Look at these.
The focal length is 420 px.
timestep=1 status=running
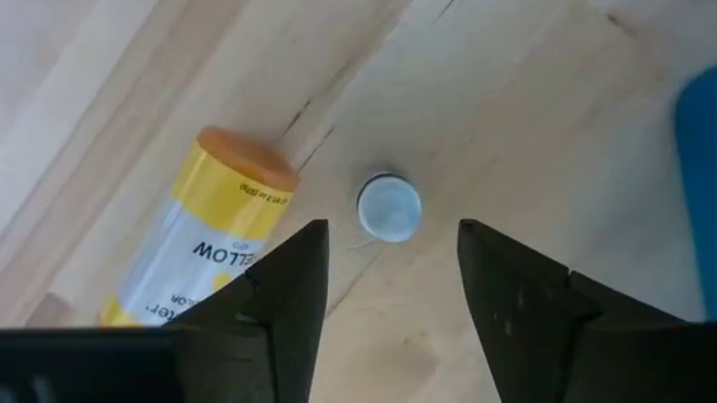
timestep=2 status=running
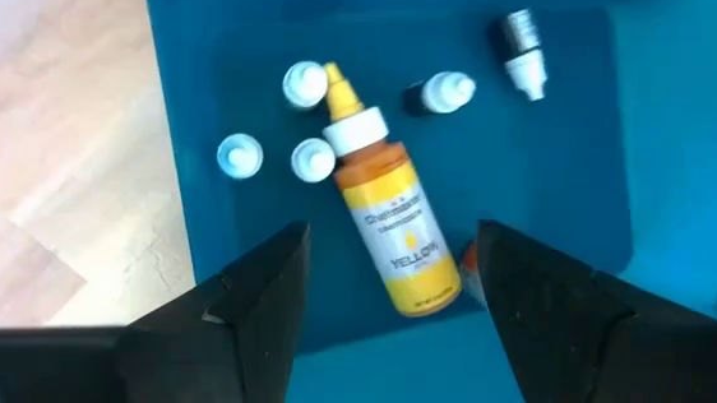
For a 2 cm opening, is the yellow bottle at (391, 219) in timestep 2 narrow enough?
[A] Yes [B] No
[B] No
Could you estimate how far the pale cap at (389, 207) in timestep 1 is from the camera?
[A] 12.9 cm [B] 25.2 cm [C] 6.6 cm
[A] 12.9 cm
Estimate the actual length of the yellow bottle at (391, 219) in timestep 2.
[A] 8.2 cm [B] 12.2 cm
[B] 12.2 cm
